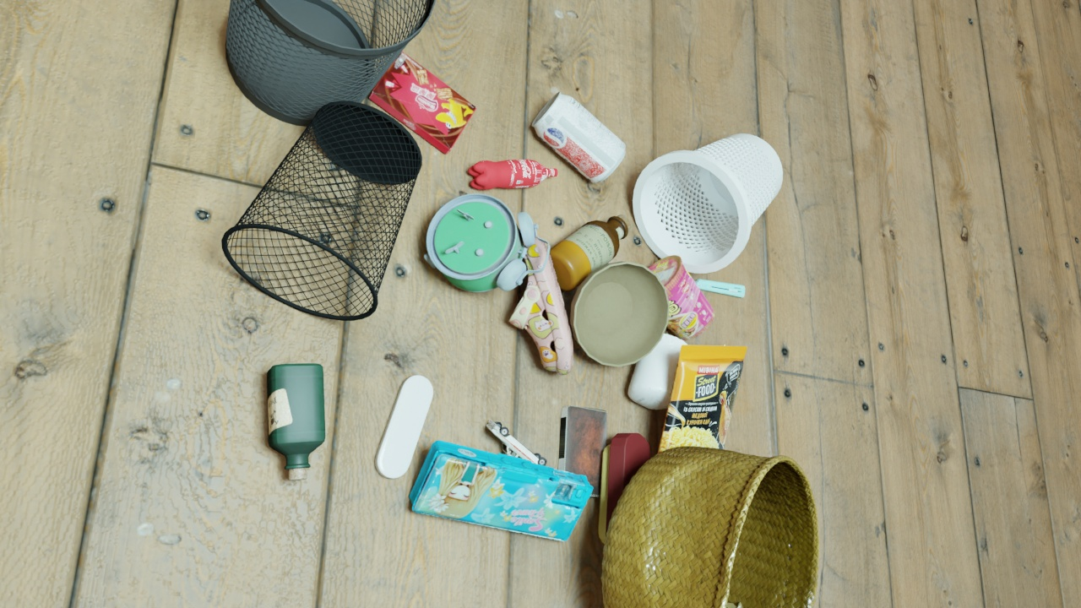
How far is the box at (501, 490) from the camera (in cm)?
99.6
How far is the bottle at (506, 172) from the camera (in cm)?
113.9
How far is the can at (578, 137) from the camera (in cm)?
118.8
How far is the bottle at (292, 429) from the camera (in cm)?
90.2
